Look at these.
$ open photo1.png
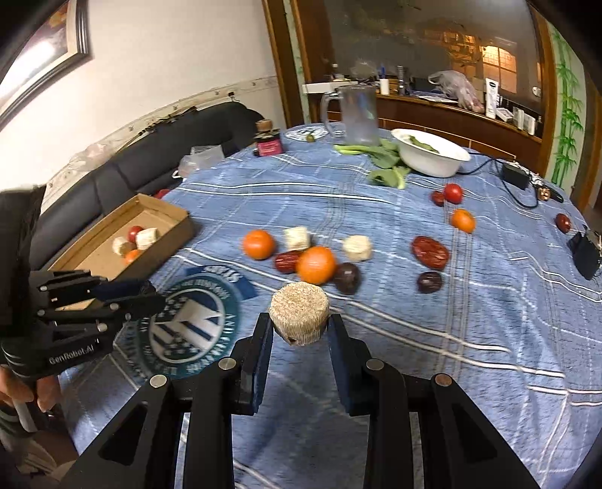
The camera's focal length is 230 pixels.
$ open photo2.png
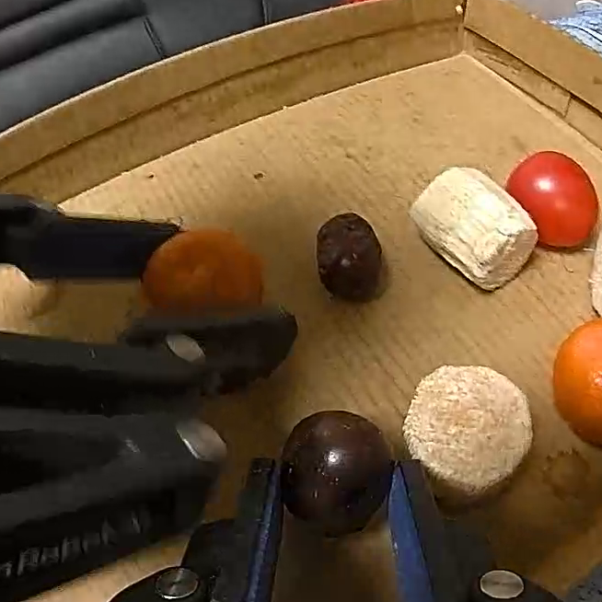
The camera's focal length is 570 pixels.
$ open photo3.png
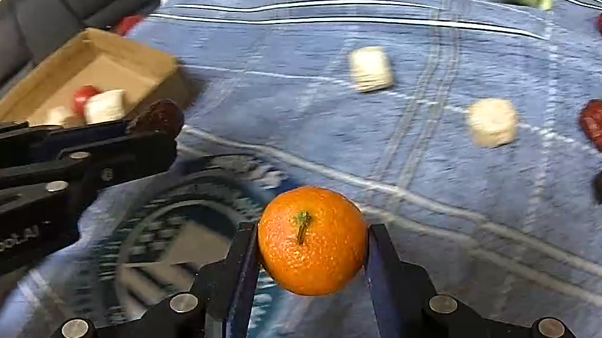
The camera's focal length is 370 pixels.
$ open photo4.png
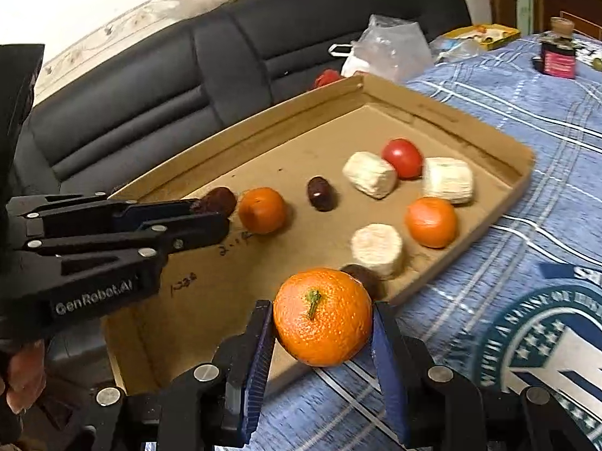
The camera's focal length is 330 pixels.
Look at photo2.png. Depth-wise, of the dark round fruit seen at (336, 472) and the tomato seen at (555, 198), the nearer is the dark round fruit.
